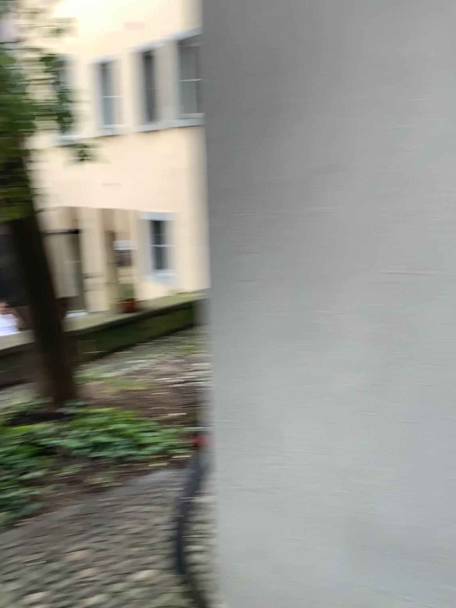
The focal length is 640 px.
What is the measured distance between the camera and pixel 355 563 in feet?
5.48

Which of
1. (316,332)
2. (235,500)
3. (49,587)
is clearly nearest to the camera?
(316,332)

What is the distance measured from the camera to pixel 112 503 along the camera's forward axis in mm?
3521

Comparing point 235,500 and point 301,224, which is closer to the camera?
point 301,224

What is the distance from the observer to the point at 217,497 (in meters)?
1.84

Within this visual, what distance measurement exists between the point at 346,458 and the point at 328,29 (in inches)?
40.2

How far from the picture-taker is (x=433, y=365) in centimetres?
147

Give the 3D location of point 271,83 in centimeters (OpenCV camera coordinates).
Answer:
(10, -52, 153)

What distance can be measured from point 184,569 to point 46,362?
3.20 metres

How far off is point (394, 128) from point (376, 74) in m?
0.12

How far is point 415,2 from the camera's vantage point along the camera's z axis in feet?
4.40

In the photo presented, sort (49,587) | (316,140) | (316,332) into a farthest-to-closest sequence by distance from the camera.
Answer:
(49,587), (316,332), (316,140)

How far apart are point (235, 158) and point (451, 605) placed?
1228mm

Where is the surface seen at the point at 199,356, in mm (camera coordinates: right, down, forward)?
(-79, 147, 1788)

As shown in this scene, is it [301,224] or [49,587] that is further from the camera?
[49,587]

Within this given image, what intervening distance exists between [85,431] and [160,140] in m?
3.21

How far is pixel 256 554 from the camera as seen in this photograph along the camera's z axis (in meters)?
1.82

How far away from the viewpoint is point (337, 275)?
1.54 meters

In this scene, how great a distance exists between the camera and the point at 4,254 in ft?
15.5

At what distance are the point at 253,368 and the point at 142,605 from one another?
1329 millimetres

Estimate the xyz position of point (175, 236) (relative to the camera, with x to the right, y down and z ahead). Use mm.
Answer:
(-141, -182, 1728)

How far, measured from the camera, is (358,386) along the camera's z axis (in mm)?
1572

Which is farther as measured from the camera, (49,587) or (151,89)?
(49,587)
